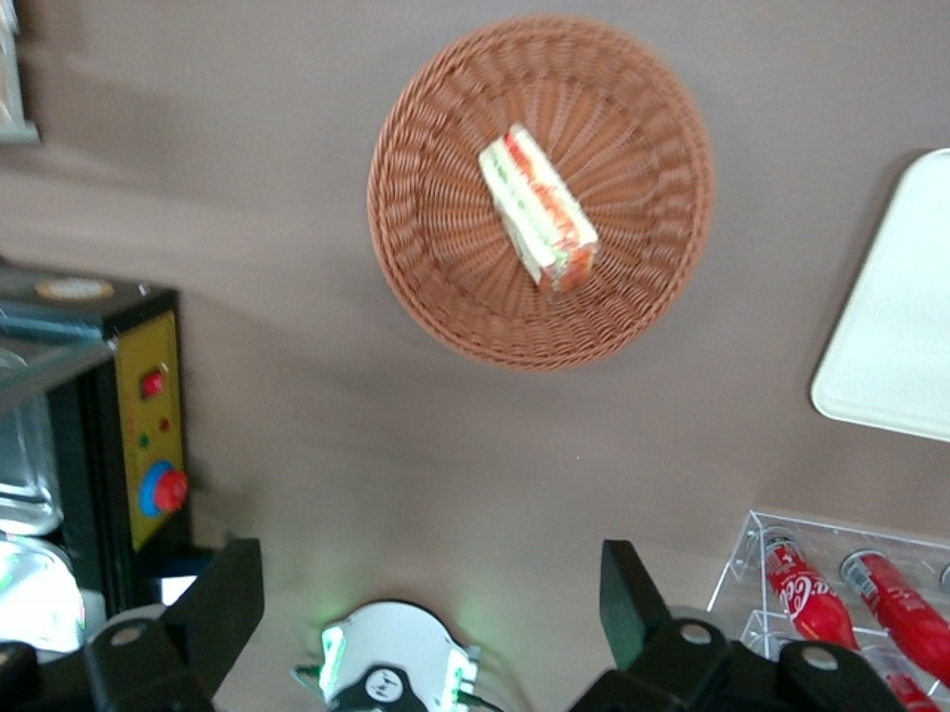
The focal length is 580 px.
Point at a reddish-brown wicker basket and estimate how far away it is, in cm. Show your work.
Location: (615, 122)
Edges: (424, 328), (655, 58)
Span in pixels = sqrt((655 - 424)^2 + (328 - 58)^2) = 355 px
Actual span: about 29.1 cm
Distance from the camera = focal length * actual span / span in pixels = 580 * 29.1 / 355 = 47.5 cm
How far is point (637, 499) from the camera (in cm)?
64.8
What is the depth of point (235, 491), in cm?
68.1
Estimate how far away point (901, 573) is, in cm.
64.8
